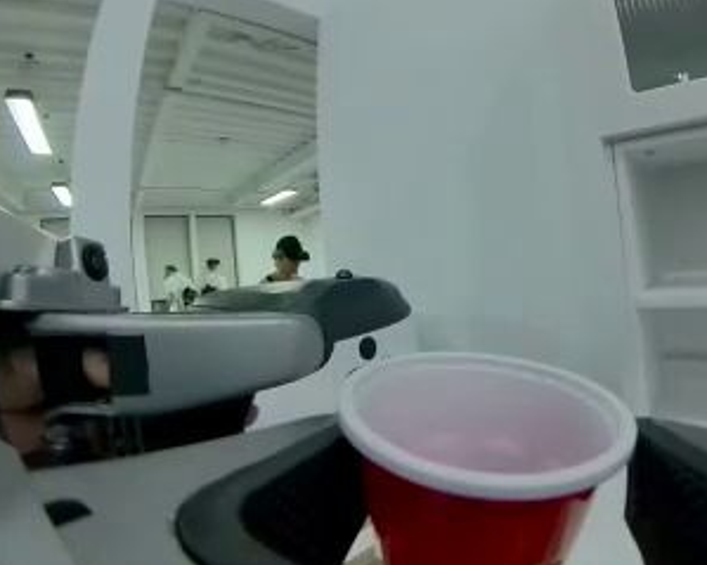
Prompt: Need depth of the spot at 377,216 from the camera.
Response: 132.8cm.

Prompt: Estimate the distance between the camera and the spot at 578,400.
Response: 7.8cm.

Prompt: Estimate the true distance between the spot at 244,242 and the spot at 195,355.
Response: 572.6cm.

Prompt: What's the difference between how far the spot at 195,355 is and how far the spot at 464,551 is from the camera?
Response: 5.7cm.

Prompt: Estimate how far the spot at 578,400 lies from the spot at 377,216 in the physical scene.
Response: 128.0cm.

